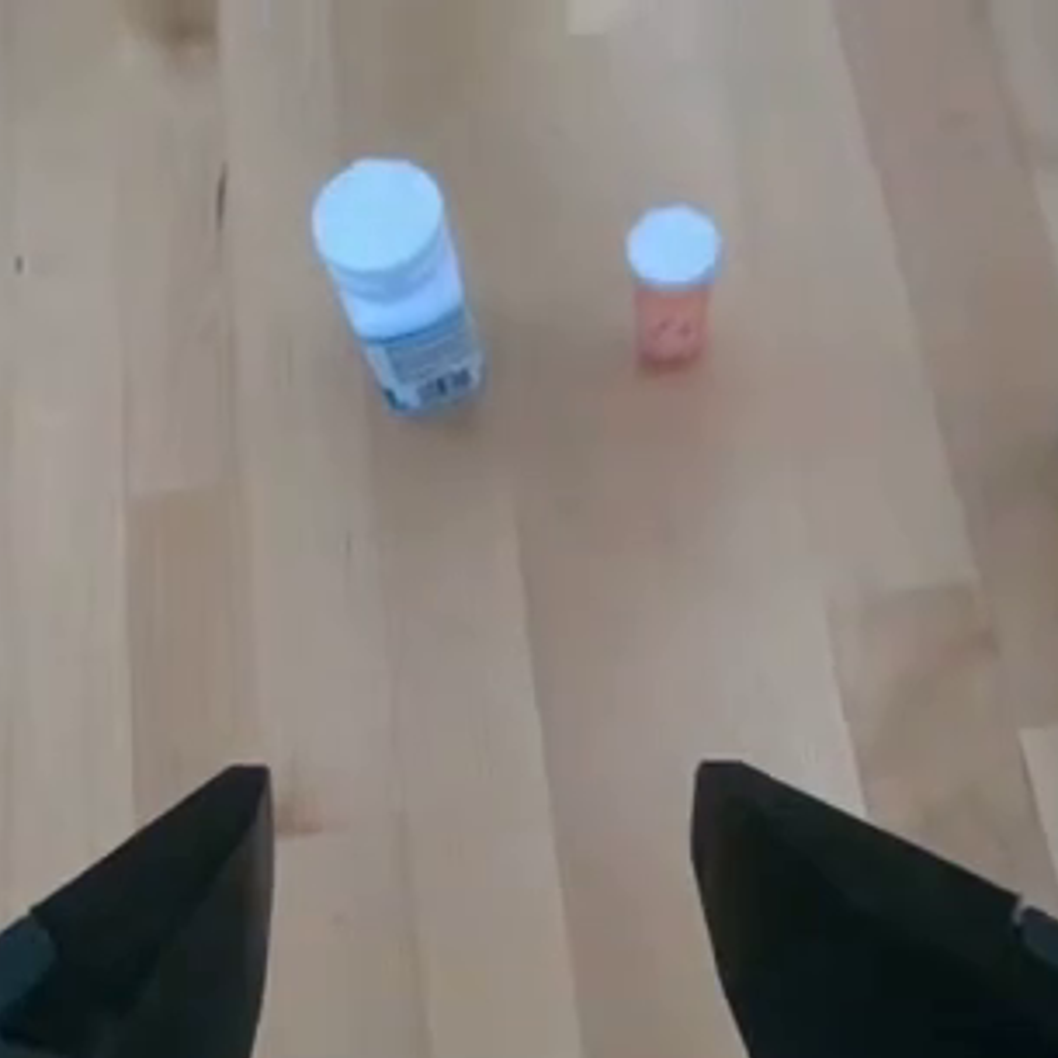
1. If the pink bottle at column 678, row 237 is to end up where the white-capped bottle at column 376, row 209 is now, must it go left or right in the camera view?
left
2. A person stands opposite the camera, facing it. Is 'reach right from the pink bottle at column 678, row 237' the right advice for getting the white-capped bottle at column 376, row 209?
yes
